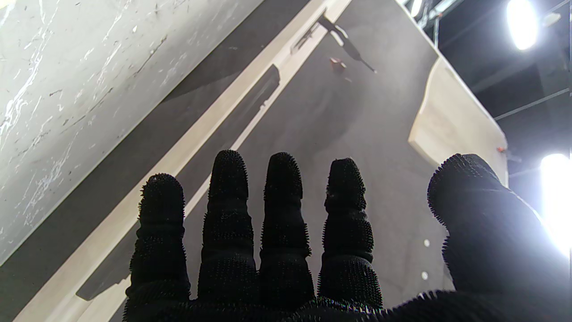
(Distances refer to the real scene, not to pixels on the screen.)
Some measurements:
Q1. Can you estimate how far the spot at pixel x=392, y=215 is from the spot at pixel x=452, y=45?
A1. The distance is about 413.5 cm.

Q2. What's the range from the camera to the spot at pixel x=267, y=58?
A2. I'd say 63.5 cm.

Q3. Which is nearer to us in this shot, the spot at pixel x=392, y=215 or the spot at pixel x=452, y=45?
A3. Closer: the spot at pixel x=392, y=215

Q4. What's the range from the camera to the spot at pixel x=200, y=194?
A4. Around 46.3 cm.

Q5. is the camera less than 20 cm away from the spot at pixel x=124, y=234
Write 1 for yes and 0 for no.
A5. 0

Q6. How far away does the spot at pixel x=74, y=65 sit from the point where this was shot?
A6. 22.3 cm or so.

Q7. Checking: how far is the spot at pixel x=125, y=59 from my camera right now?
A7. That's 28.8 cm.

